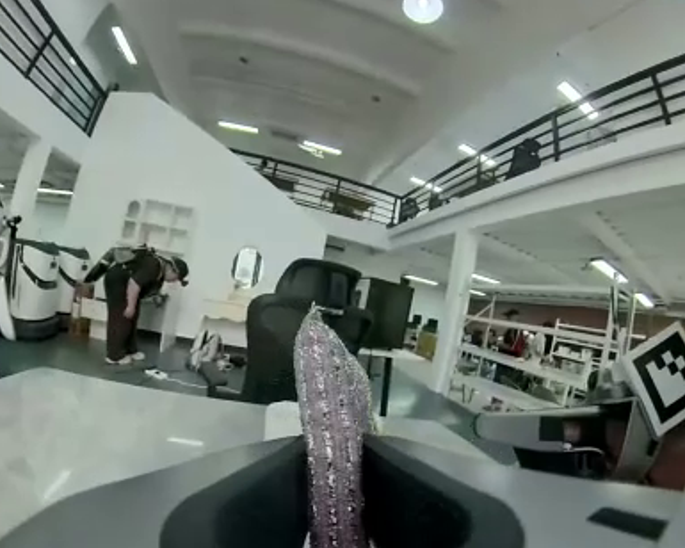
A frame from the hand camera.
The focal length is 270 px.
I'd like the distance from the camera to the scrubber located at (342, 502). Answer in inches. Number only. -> 3.1
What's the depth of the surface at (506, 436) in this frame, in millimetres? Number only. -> 176
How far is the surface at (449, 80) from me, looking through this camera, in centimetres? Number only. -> 396.7
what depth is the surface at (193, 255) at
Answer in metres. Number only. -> 3.398
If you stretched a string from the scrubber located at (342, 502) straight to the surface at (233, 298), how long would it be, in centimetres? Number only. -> 381.1
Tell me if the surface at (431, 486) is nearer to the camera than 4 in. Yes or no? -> Yes
